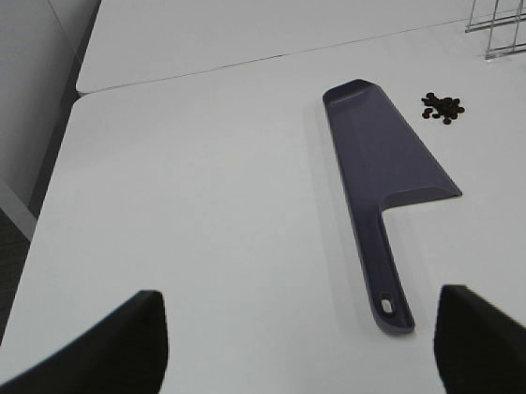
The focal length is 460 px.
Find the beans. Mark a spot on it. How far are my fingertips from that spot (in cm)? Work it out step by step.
Where the fingertips would meet: at (298, 320), depth ~ 12.1 cm
Beans: at (443, 107), depth ~ 54.7 cm
Forward = object depth - fingertip depth = 54.7 - 12.1 = 42.6 cm
Right of the fingertips ~ 17.1 cm
Down from the fingertips ~ -14.0 cm
Distance = sqrt(forward**2 + right**2 + down**2) = sqrt(42.6**2 + 17.1**2 + (-14.0)**2) = 48.0 cm
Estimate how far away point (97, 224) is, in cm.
49.2
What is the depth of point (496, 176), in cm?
47.0
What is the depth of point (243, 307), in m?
0.407
